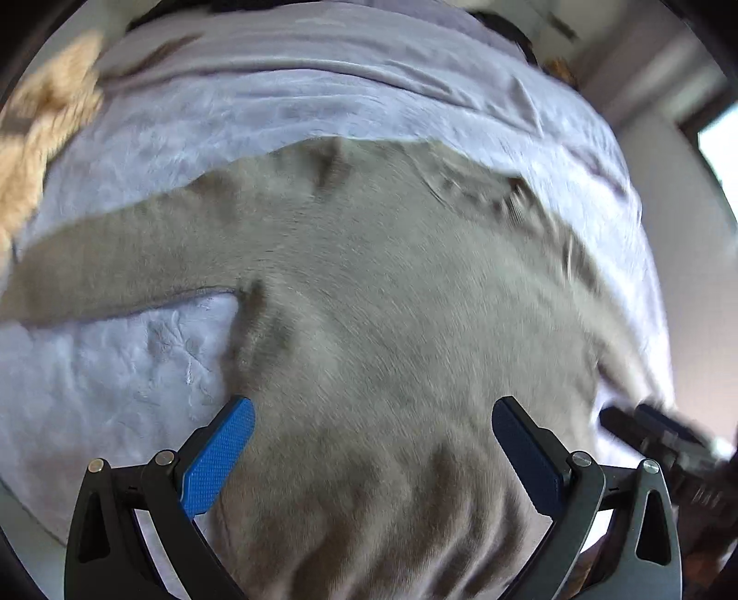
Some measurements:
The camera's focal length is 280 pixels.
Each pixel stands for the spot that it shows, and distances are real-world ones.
[request] How far is the spot at pixel x=520, y=290 to the spot at pixel x=163, y=130?
[reply] about 19.9 inches
[request] what is distance of the spot at pixel x=163, y=130 to the camera
[reply] about 9.5 inches
[request] what is distance of the spot at pixel x=189, y=490 to the camera
[reply] about 2.2 inches
[request] How far does the camera sit from the spot at pixel x=375, y=175?
[reply] about 10.8 inches
[request] the depth at the spot at pixel x=520, y=290?
[reply] about 11.8 inches
[request] i need the depth for the spot at pixel x=369, y=220
[reply] about 10.3 inches
[request] is the spot at pixel x=516, y=163 further away than 20 inches from cam
(Y/N)
[reply] N
[request] depth of the spot at pixel x=282, y=169
[reply] about 10.3 inches
